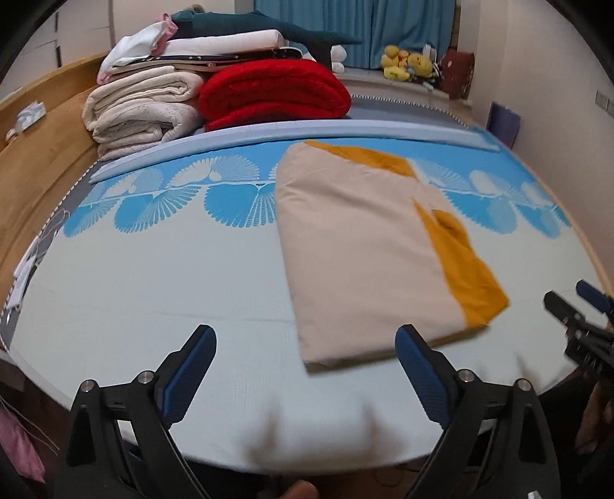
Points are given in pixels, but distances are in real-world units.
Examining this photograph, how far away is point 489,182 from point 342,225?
0.651 metres

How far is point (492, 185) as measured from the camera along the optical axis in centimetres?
56.6

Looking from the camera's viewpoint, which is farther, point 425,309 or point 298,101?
point 298,101

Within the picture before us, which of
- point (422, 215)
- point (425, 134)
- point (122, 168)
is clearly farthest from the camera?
point (425, 134)

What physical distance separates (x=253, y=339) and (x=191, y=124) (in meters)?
0.837

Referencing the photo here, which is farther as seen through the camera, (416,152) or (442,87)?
(442,87)

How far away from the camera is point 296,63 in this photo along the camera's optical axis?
61.4 cm

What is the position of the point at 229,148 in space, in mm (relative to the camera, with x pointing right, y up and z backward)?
(-243, 360, -666)

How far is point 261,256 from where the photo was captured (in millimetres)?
379

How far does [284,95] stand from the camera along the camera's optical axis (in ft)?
2.265

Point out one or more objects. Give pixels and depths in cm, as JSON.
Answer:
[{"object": "folded garment", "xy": [368, 246], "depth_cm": 30.9}]

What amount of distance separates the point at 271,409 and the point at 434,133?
1058 millimetres

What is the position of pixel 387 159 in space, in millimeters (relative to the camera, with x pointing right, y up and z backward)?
(155, 192, -397)

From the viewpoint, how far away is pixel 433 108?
1.115 metres

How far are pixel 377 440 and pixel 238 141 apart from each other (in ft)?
2.638

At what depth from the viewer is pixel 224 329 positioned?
29.9 cm

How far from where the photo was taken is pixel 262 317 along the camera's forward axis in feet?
1.013

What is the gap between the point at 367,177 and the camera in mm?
360
